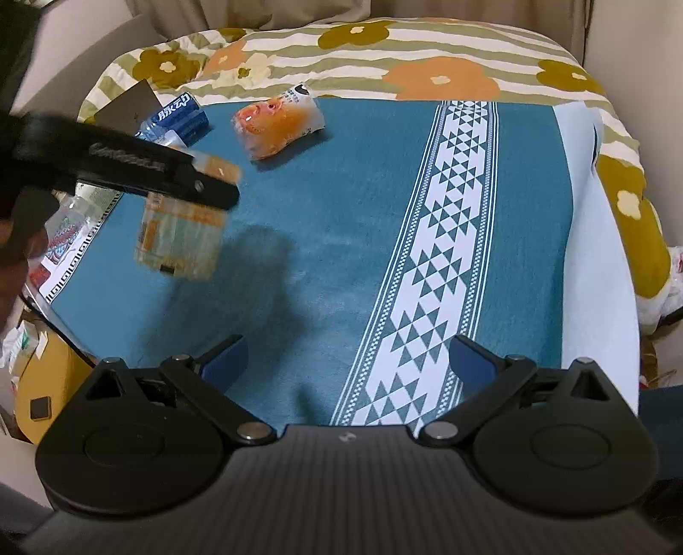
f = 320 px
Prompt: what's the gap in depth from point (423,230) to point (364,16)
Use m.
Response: 0.716 m

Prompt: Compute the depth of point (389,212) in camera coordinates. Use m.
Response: 0.257 m

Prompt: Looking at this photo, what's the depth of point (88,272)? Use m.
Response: 0.310 m

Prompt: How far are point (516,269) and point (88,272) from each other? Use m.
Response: 0.466 m

